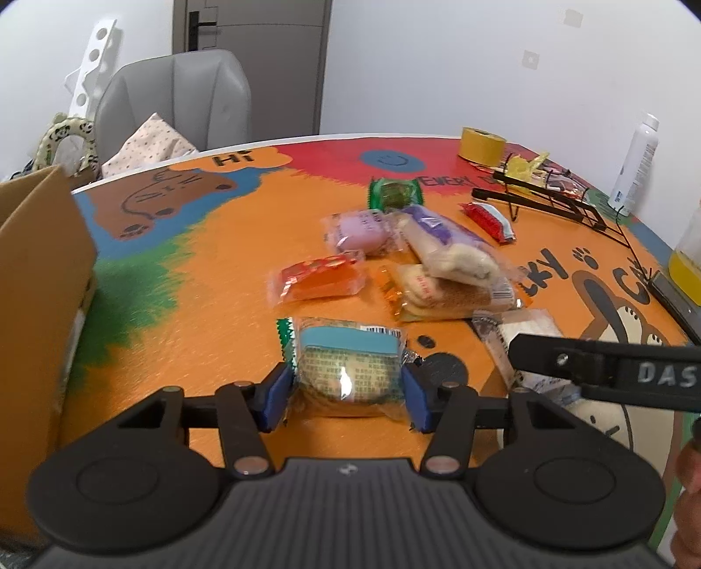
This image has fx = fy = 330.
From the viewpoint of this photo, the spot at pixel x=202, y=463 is 5.6 centimeters away.
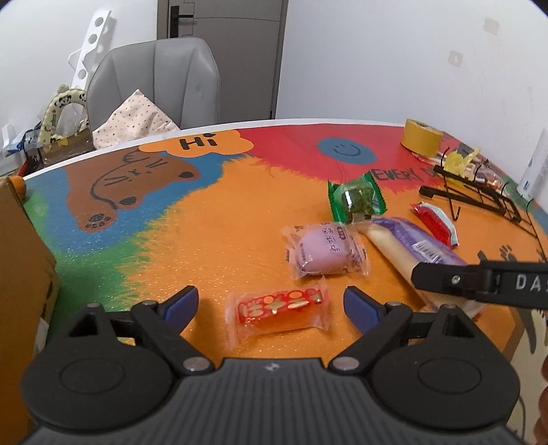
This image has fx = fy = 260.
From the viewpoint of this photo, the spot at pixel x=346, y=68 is 104.2 centimeters away.
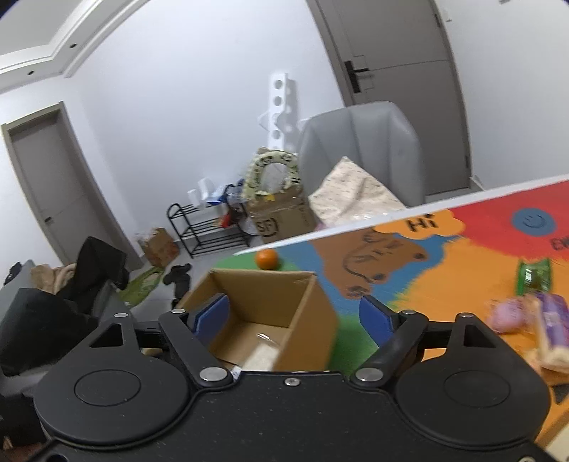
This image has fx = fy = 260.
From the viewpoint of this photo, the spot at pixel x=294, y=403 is 4.8 centimeters away.
